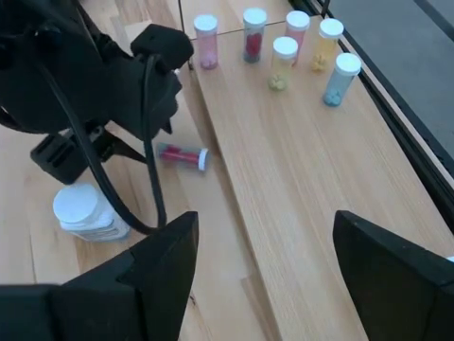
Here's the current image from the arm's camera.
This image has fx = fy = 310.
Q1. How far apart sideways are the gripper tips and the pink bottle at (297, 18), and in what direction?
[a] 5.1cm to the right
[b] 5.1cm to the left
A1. a

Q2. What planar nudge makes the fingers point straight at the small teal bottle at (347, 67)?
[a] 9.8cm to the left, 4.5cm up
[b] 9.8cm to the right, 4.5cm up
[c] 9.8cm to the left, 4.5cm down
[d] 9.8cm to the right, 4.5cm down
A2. b

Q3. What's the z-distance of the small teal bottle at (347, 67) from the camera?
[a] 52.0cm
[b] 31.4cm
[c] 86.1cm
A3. b

